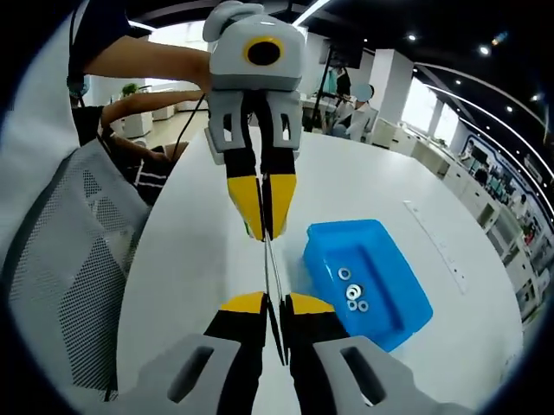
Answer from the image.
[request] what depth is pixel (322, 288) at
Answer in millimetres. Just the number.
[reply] 189
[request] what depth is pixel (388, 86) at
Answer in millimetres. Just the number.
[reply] 2734
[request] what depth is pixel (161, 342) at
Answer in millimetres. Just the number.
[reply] 122
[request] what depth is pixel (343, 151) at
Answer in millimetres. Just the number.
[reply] 602
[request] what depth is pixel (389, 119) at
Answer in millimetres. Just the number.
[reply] 3284
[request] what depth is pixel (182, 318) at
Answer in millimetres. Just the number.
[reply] 150
